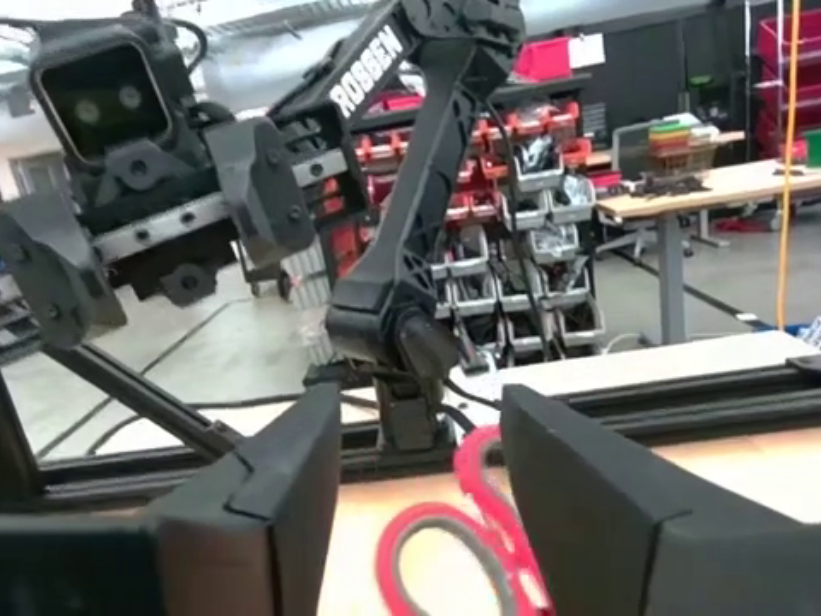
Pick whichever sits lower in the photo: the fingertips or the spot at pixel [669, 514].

In the photo, the spot at pixel [669, 514] appears lower than the fingertips.

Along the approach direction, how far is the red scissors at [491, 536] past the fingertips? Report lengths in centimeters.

4.1 cm from the fingertips.

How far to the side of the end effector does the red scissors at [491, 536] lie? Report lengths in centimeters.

It comes to 2.9 cm to the right.

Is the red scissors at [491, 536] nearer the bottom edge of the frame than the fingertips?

Yes.

